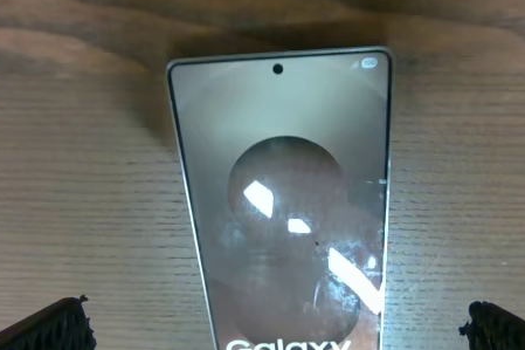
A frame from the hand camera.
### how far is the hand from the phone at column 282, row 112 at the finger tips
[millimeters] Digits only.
73

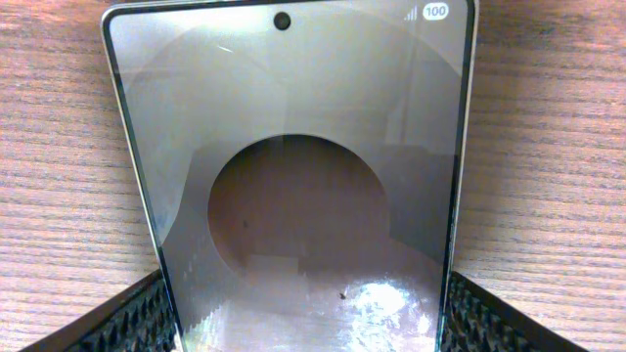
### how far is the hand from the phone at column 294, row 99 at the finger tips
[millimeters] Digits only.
56

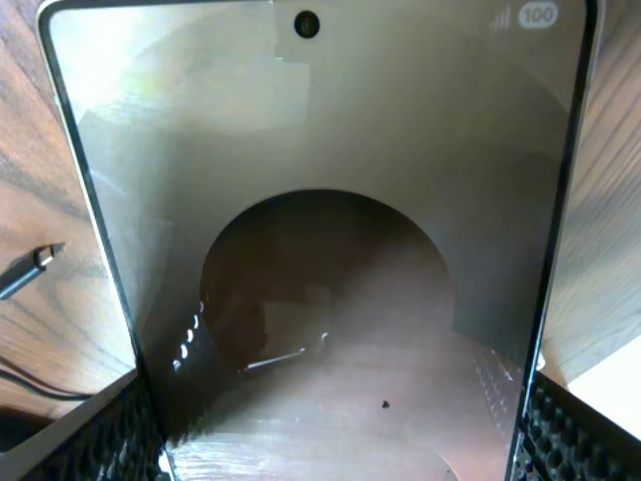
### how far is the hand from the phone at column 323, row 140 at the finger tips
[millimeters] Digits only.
57

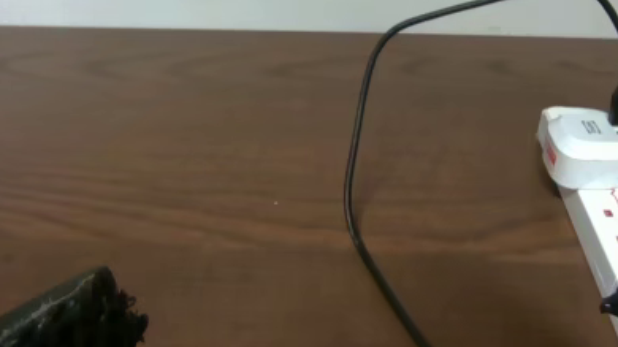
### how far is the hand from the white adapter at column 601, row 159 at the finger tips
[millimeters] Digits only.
264

